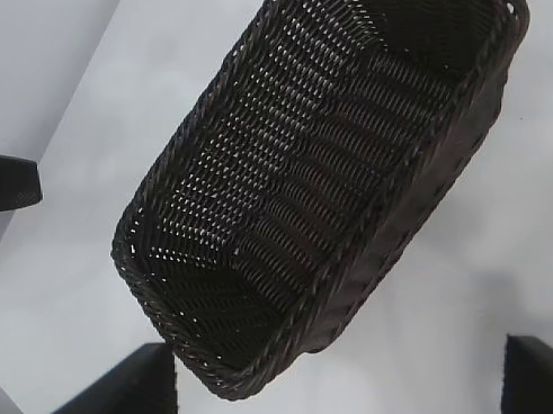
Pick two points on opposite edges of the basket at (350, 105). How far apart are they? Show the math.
Physical span: about 17.6 cm
Edges: (211, 83), (420, 226)
Span in pixels = sqrt((420 - 211)^2 + (226 - 83)^2) = 253 px
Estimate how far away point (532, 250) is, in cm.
36.2
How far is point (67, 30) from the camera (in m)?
0.717
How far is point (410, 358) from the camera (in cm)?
37.6
